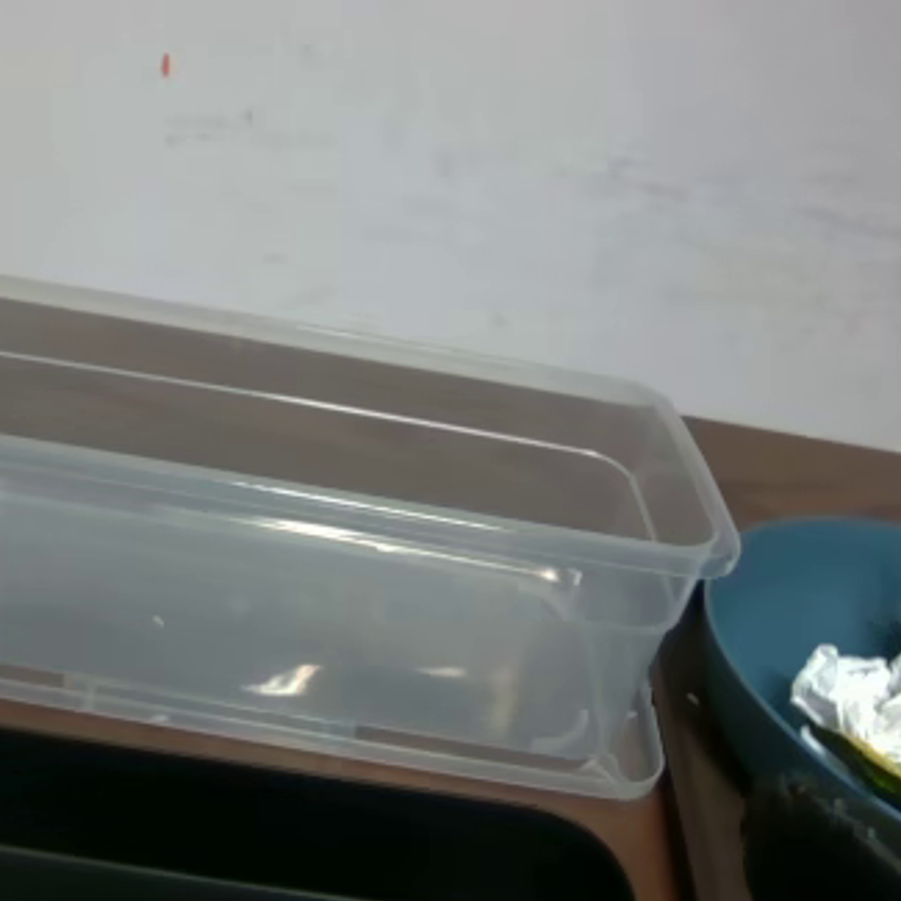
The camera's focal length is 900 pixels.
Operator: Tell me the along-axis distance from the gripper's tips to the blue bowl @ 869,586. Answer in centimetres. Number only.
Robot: 28.1
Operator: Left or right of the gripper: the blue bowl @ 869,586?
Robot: right
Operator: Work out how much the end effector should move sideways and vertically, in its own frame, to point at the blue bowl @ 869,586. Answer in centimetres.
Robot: right: 23.8 and down: 14.3
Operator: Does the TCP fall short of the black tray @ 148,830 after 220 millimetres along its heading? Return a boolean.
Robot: false
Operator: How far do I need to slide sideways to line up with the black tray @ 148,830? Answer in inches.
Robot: left: 2.3
